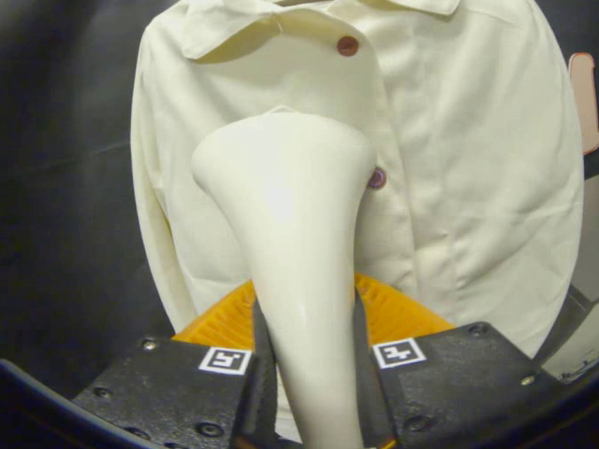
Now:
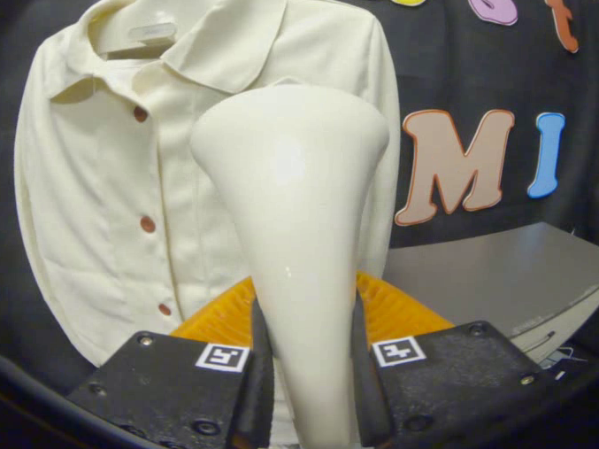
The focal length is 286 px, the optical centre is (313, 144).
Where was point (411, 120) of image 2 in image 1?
hidden
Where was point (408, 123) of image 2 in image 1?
hidden
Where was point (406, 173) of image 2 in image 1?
hidden
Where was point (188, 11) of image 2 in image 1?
out of view
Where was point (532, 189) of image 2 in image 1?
out of view
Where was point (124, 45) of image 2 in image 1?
out of view
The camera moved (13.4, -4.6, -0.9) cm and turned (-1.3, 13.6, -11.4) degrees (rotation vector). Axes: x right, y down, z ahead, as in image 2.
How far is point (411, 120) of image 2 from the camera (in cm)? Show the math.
Same point in image 1: hidden, so can't triangulate
Estimated depth ≈ 56.2 cm
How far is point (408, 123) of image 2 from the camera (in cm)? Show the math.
Same point in image 1: hidden, so can't triangulate
Estimated depth ≈ 56.3 cm
